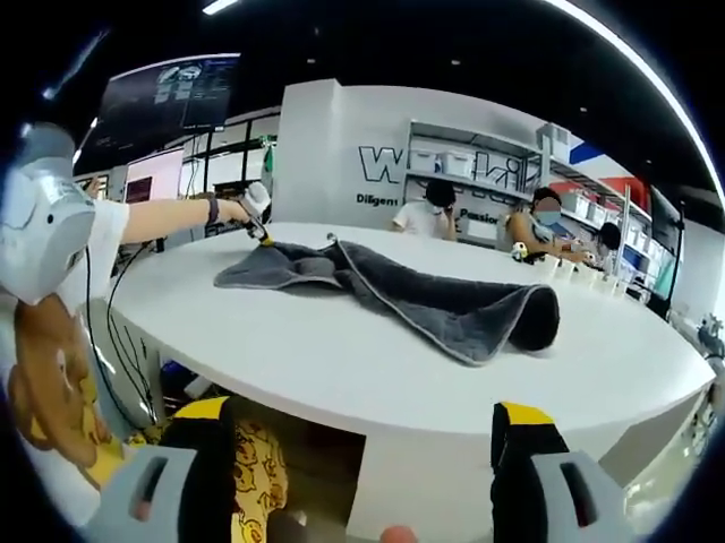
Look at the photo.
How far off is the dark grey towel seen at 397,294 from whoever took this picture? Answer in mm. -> That's 372 mm.
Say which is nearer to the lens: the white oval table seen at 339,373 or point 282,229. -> The white oval table seen at 339,373, I think.
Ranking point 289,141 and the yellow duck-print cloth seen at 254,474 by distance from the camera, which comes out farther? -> Point 289,141 is the more distant one.
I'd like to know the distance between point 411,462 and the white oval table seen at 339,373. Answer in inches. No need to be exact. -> I'd say 5 in.
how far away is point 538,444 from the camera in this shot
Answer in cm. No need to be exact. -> Roughly 5 cm.
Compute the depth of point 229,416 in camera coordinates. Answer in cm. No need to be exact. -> The camera is 8 cm from point 229,416.
